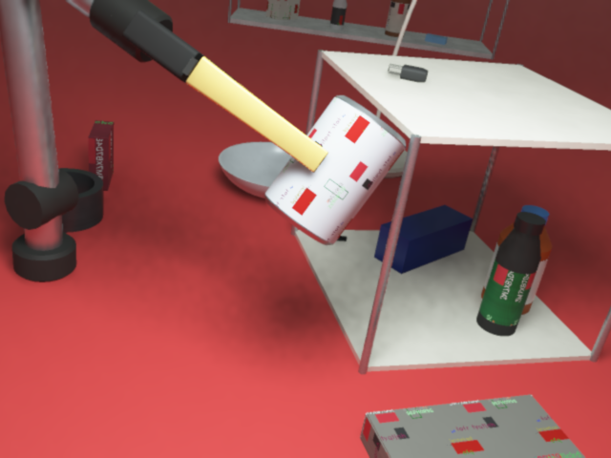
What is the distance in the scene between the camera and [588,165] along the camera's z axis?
1370 millimetres

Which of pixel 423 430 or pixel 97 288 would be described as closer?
pixel 423 430

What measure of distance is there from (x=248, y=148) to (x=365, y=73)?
0.398m

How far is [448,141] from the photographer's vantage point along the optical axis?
0.576 metres

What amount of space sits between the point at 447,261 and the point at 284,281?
236 mm

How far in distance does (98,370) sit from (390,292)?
360 millimetres

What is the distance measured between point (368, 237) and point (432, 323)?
205mm

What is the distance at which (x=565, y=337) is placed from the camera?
781 millimetres

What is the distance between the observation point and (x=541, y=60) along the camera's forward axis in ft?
7.587

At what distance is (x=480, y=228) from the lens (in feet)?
3.377

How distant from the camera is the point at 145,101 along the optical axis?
53.31 inches

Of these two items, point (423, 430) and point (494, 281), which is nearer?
point (423, 430)

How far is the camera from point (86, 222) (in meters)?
0.852

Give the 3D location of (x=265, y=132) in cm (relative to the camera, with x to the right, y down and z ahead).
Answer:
(-3.2, -7.7, 53.0)

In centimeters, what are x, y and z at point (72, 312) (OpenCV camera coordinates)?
(-24.8, 8.9, 69.6)

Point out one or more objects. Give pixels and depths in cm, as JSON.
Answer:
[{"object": "box", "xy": [101, 151], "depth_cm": 93.4}, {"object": "bottle", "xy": [512, 276], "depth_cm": 72.9}, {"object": "block", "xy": [426, 238], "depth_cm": 85.9}, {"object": "can", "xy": [338, 174], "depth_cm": 53.5}]

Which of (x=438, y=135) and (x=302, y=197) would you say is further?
(x=438, y=135)

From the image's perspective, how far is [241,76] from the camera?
1.621 m
